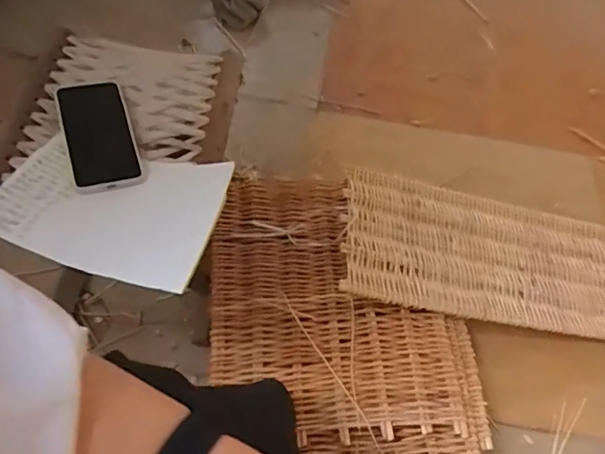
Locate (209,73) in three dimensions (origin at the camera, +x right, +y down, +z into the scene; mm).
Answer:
(-123, -205, 719)

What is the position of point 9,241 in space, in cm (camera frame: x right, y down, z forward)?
(-29.6, 1.5, 55.5)

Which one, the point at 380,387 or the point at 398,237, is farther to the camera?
the point at 398,237

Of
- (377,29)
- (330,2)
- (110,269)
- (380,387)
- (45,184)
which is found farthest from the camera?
(330,2)

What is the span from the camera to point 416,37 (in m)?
1.07

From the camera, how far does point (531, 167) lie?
1.04 m

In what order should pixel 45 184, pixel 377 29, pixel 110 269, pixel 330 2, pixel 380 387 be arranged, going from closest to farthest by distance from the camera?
pixel 110 269
pixel 45 184
pixel 380 387
pixel 377 29
pixel 330 2

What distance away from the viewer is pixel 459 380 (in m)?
0.75

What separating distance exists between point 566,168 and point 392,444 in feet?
2.25

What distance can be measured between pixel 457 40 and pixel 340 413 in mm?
802

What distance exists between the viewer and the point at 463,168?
1021 millimetres

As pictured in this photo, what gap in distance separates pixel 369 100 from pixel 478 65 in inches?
9.37

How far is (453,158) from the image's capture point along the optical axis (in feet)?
3.35

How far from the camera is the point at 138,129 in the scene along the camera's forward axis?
2.191ft

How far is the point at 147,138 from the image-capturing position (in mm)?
660

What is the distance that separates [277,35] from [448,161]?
1.645 ft

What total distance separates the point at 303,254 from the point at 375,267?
0.12 meters

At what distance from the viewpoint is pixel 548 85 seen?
1137 mm

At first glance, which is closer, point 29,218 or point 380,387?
point 29,218

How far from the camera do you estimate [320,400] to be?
706mm

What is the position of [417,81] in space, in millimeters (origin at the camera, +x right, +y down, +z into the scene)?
(235, -298, 1089)

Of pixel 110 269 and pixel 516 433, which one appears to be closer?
pixel 110 269

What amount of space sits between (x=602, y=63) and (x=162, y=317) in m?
1.09
